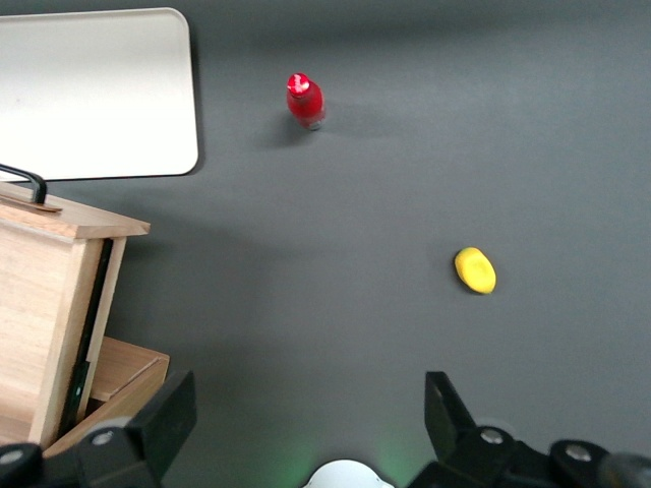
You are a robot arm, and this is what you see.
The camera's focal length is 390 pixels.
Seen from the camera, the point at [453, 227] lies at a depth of 68.5 centimeters.
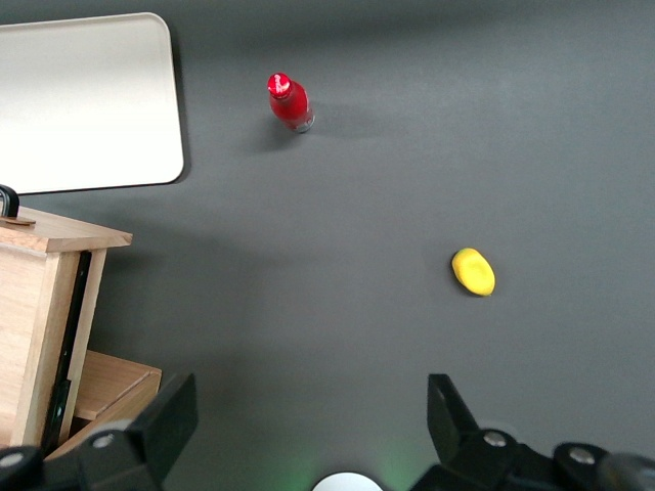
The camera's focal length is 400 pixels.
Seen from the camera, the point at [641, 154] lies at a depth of 64.7 centimeters.
